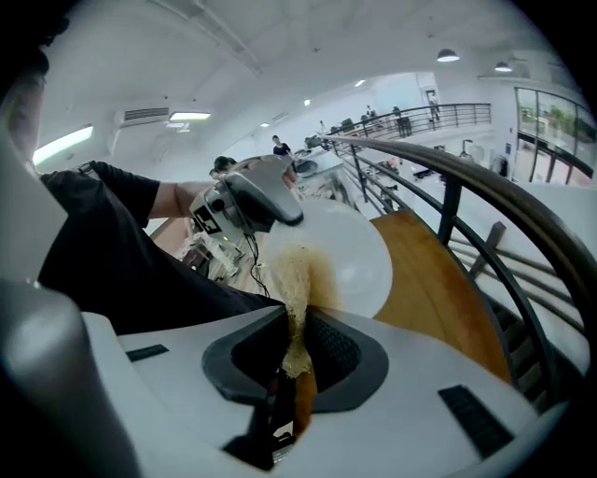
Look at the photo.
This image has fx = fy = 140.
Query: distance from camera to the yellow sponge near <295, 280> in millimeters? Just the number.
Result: 102
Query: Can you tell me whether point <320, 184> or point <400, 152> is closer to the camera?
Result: point <400, 152>
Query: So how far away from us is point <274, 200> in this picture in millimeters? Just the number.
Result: 136
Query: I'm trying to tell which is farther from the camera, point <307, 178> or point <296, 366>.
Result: point <307, 178>
